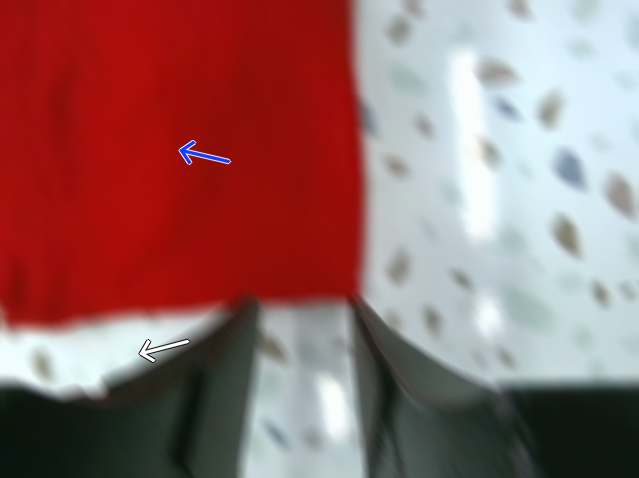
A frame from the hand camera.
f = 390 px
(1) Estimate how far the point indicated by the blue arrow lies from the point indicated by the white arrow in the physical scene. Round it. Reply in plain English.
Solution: The direct distance between the point indicated by the white arrow and the point indicated by the blue arrow works out to 11 cm.
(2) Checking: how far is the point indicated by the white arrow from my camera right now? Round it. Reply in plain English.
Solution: The distance from the camera to the point indicated by the white arrow is 21 cm.
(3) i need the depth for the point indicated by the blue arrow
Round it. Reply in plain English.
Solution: The point indicated by the blue arrow has a depth from the camera of 21 cm.
